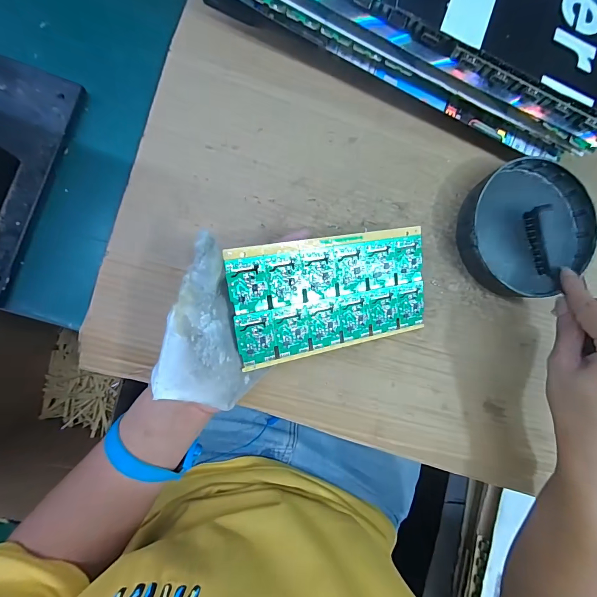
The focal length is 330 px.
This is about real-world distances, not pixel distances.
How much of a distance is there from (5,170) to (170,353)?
21.1cm

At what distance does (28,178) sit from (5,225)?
0.04 meters

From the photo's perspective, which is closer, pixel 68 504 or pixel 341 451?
pixel 68 504

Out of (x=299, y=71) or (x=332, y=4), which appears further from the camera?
(x=299, y=71)

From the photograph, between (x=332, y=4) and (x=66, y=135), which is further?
(x=66, y=135)

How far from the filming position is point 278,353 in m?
0.28

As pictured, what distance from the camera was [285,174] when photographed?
32.1cm

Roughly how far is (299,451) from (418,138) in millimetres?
422

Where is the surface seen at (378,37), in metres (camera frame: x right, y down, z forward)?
(0.068, -0.217, 0.279)

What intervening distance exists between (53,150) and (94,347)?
170 millimetres

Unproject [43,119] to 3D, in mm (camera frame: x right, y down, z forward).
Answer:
(-214, -151, 298)

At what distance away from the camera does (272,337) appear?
0.887 feet

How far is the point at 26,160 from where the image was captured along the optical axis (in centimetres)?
29.0

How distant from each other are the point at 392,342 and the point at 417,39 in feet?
0.85

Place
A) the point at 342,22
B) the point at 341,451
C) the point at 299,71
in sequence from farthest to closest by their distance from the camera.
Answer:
the point at 341,451 → the point at 299,71 → the point at 342,22

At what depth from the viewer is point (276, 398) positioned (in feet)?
1.01

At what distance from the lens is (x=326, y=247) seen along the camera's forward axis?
275 millimetres

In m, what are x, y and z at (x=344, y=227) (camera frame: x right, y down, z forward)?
(0.046, -0.069, 0.324)

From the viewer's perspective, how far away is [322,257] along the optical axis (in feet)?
0.90

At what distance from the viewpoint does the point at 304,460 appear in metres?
0.47

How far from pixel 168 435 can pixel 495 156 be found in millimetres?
408

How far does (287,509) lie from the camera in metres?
0.35

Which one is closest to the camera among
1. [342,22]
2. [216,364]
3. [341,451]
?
[216,364]
